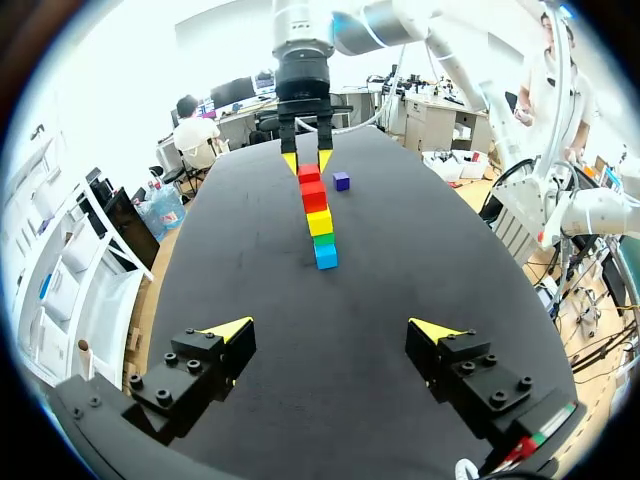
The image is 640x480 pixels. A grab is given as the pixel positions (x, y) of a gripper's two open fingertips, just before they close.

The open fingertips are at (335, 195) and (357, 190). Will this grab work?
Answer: No

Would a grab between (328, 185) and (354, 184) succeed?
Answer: Yes

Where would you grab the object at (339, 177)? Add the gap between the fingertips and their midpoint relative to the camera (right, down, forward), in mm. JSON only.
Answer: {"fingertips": [[330, 186], [351, 182]], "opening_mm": 51, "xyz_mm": [26, -138, 472]}

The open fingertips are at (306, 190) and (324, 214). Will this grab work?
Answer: No

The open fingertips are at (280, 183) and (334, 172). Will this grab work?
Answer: Yes

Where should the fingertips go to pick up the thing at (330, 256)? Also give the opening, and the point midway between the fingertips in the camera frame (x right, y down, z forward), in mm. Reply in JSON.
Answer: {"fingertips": [[294, 202], [332, 195]], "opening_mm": 53, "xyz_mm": [-22, -64, 287]}

